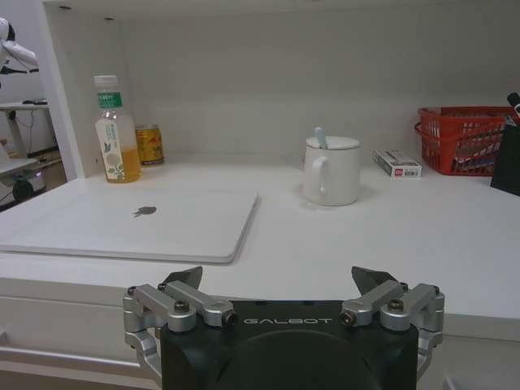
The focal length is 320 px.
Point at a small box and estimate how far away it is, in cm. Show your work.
Location: (394, 162)
Edges: (378, 164), (419, 164)
Apparent size = 419 - 378 = 41 px
Real size: about 8.5 cm
Depth = focal length * real size / apparent size = 320 * 8.5 / 41 = 66.3 cm
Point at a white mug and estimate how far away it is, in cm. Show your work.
Location: (331, 184)
Edges: (305, 171), (359, 171)
Apparent size = 359 - 305 = 54 px
Real size: about 8.4 cm
Depth = focal length * real size / apparent size = 320 * 8.4 / 54 = 49.8 cm
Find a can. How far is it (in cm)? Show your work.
Location: (147, 133)
Edges: (147, 125), (152, 164)
Apparent size = sqrt((152 - 147)^2 + (164 - 125)^2) = 39 px
Real size: about 8.9 cm
Depth = focal length * real size / apparent size = 320 * 8.9 / 39 = 73.0 cm
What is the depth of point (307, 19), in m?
0.705
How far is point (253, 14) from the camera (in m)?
0.704
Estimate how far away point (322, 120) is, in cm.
78.2
